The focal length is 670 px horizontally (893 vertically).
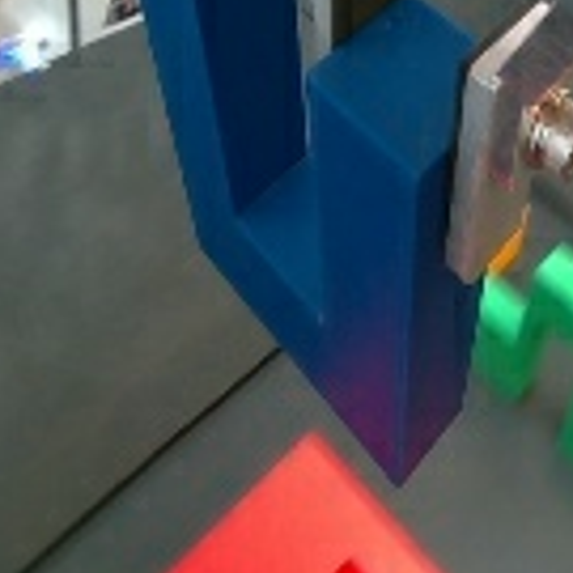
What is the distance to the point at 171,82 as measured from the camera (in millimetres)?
195

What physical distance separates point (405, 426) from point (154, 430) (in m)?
0.327

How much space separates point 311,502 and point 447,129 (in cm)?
29.3

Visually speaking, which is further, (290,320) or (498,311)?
(498,311)

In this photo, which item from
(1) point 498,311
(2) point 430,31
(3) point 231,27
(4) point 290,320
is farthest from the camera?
(1) point 498,311

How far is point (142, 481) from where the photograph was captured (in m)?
0.467

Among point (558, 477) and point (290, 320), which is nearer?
point (290, 320)

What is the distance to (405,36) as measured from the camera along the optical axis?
0.137 metres

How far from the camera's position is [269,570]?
1.210ft

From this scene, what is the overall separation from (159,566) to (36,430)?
0.328ft

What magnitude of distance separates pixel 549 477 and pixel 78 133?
37.3 centimetres

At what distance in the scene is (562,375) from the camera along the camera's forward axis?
515mm

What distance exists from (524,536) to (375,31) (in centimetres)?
37.0

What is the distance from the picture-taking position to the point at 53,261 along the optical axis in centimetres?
44.7

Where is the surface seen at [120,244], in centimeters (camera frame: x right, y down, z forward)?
(-11.0, -2.1, 47.0)

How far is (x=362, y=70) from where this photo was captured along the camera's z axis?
134mm

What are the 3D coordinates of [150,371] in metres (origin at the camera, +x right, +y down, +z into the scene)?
(-0.092, 0.044, 0.474)

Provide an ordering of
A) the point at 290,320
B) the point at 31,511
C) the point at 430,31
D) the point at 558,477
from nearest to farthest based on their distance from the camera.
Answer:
the point at 430,31 → the point at 290,320 → the point at 31,511 → the point at 558,477

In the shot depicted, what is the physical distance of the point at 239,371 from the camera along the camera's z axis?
0.509 m

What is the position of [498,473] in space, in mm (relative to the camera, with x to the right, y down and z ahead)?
(154, 102, 464)

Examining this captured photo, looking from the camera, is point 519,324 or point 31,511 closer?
point 31,511

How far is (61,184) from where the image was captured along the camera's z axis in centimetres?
45.4

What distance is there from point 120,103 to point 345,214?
0.363 m
